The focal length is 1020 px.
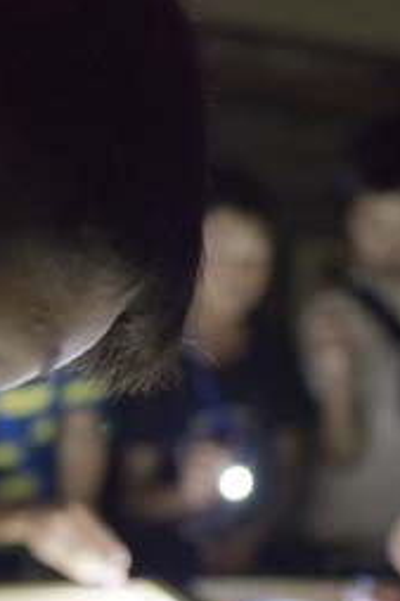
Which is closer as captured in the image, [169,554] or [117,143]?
[117,143]

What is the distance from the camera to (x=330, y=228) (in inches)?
104

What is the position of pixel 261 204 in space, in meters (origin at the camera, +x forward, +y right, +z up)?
(1.75, 0.10, 0.16)

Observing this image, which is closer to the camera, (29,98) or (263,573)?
(29,98)

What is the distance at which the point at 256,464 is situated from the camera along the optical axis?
1.74 metres

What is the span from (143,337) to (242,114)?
210cm

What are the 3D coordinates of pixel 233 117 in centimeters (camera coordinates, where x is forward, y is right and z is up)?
(258, 8, 44)

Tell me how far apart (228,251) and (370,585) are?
0.59 m

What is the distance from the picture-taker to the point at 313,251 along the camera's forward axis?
262cm

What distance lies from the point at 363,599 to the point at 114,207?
96cm

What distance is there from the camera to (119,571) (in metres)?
1.33

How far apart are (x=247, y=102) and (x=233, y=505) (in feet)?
4.09

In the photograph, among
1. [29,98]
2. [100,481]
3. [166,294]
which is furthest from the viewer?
[100,481]

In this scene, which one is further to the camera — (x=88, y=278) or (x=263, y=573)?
(x=263, y=573)

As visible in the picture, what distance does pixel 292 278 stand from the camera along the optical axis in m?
2.60

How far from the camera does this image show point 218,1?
8.21 ft

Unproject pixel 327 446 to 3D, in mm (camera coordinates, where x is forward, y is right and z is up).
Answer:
(1912, 241, -274)

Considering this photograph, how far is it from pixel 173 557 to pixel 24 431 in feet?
1.03

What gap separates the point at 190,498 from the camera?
1608 millimetres

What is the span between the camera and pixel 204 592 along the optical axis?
1375 mm

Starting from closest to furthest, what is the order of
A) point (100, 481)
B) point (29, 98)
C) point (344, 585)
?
point (29, 98)
point (344, 585)
point (100, 481)

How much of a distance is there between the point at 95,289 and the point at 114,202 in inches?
1.9

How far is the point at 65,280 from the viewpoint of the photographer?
0.50 metres
